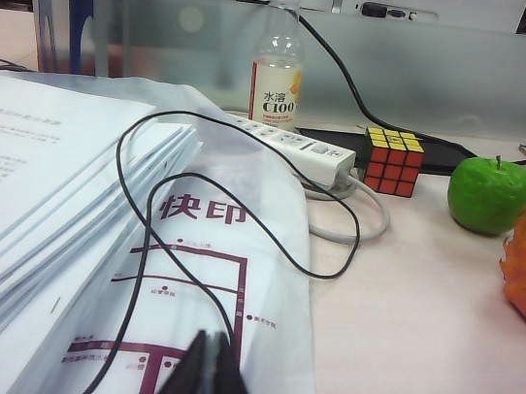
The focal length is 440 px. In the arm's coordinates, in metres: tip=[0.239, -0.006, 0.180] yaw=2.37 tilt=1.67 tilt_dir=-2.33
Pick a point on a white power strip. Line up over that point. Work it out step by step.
White power strip: at (300, 148)
Where the gripper would land: below the image
Gap right in the image ≈ 0.064 m
Gap up in the image ≈ 0.382 m
Image right, in the arm's axes = (cos(yaw), sin(yaw)) = (cos(2.37), sin(2.37)) = (-0.717, 0.697)
Image up, in the arm's axes = (-sin(yaw), cos(yaw)) = (-0.697, -0.717)
Move = gap right × image right + gap up × image up = 0.064 × (-0.717, 0.697) + 0.382 × (-0.697, -0.717) = (-0.312, -0.229) m
Goal = tip + move = (0.239, -0.006) + (-0.312, -0.229) = (-0.073, -0.235) m
Length of the move = √((-0.312)² + (-0.229)²) = 0.387 m
Lined up already (within 0.02 m)? 0.387 ≥ 0.02, so no
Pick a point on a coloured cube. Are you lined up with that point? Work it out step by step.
Coloured cube: at (392, 161)
Where the gripper would land: below the image
Gap right in the image ≈ 0.167 m
Gap up in the image ≈ 0.379 m
Image right, in the arm's axes = (cos(yaw), sin(yaw)) = (cos(2.37), sin(2.37)) = (-0.717, 0.697)
Image up, in the arm's axes = (-sin(yaw), cos(yaw)) = (-0.697, -0.717)
Move = gap right × image right + gap up × image up = 0.167 × (-0.717, 0.697) + 0.379 × (-0.697, -0.717) = (-0.384, -0.155) m
Goal = tip + move = (0.239, -0.006) + (-0.384, -0.155) = (-0.145, -0.161) m
Length of the move = √((-0.384)² + (-0.155)²) = 0.414 m
Lined up (within 0.02 m)? 0.414 ≥ 0.02, so no
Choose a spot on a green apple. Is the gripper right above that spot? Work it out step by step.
Green apple: at (490, 195)
Where the gripper would land: below the image
Gap right in the image ≈ 0.242 m
Gap up in the image ≈ 0.308 m
Image right, in the arm's axes = (cos(yaw), sin(yaw)) = (cos(2.37), sin(2.37)) = (-0.717, 0.697)
Image up, in the arm's axes = (-sin(yaw), cos(yaw)) = (-0.697, -0.717)
Move = gap right × image right + gap up × image up = 0.242 × (-0.717, 0.697) + 0.308 × (-0.697, -0.717) = (-0.388, -0.052) m
Goal = tip + move = (0.239, -0.006) + (-0.388, -0.052) = (-0.149, -0.058) m
Length of the move = √((-0.388)² + (-0.052)²) = 0.391 m
Lined up (within 0.02 m)? 0.391 ≥ 0.02, so no
